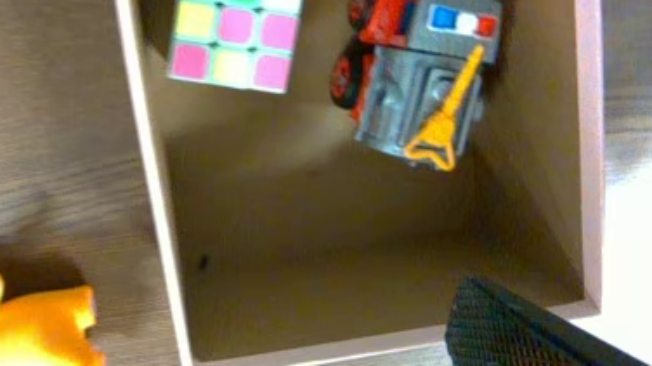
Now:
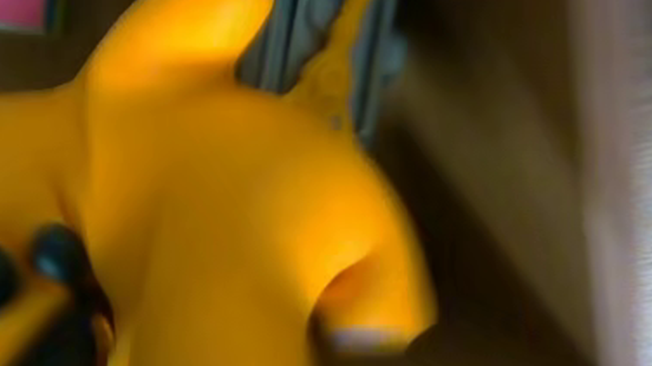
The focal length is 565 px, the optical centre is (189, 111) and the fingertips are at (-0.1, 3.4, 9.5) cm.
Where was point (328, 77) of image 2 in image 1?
[440, 127]
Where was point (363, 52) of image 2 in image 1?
[460, 115]
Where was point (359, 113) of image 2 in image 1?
[451, 144]
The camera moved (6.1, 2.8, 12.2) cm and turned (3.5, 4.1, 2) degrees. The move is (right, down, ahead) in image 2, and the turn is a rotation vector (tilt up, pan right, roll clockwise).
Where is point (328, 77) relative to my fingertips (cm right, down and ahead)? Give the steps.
Match in image 1: (440, 127)
Lens distortion: small
With the camera's turn undone = (440, 127) rotated by (-3.5, -4.1, -2) degrees = (395, 153)
Parallax in y = 153 - 77 = 76 px
Pixels from centre = 153 - 111 = 42 px
Depth = (focal length * move down - pixels from centre * move ahead) / parallax = (565 * 2.8 - 42 * 12.2) / 76 = (1582 - 512.4) / 76 = 1069.6 / 76 = 14.1 cm
Right of the camera = (x - centre x) * depth / focal length = (328 - 189) * 14.1 / 565 = 3.5 cm
Down from the camera = (y - centre y) * depth / focal length = (77 - 111) * 14.1 / 565 = -0.8 cm
Offset = (right, down, depth) - fingertips = (3.5, -0.8, 14.1) - (-0.1, 3.4, 9.5) = (3.6, -4.2, 4.6) cm
Between the fingers? no
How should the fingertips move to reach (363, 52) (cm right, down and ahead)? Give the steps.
Match in image 1: (460, 115)
Lens distortion: small
With the camera's turn undone = (460, 115) rotated by (-3.5, -4.1, -2) degrees = (413, 140)
Parallax in y = 140 - 52 = 88 px
Pixels from centre = 140 - 111 = 29 px
Depth = (focal length * move down - pixels from centre * move ahead) / parallax = (565 * 2.8 - 29 * 12.2) / 88 = (1582 - 353.8) / 88 = 1228.2 / 88 = 14.0 cm
Right of the camera = (x - centre x) * depth / focal length = (363 - 189) * 14.0 / 565 = 4.3 cm
Down from the camera = (y - centre y) * depth / focal length = (52 - 111) * 14.0 / 565 = -1.5 cm
Offset = (right, down, depth) - fingertips = (4.3, -1.5, 14.0) - (-0.1, 3.4, 9.5) = (4.4, -4.9, 4.5) cm
Between the fingers? no
